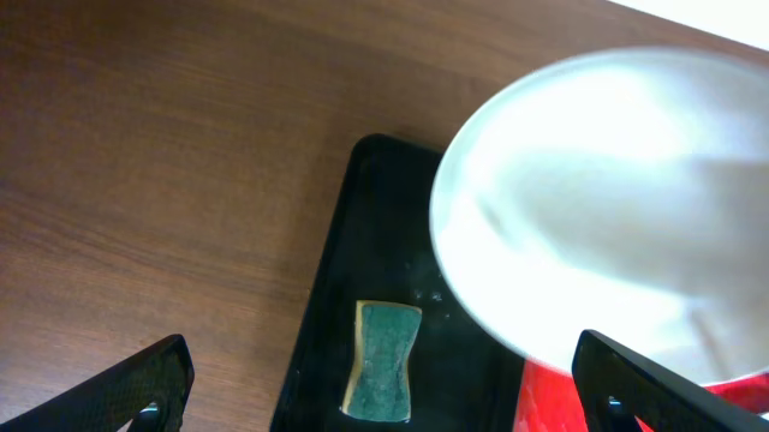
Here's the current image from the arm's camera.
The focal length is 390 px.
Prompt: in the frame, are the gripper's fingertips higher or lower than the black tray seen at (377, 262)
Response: lower

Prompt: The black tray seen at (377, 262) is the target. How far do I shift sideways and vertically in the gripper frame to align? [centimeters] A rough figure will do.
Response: left by 1 centimeter, down by 12 centimeters

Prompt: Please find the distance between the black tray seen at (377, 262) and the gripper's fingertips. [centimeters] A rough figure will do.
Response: 26 centimeters

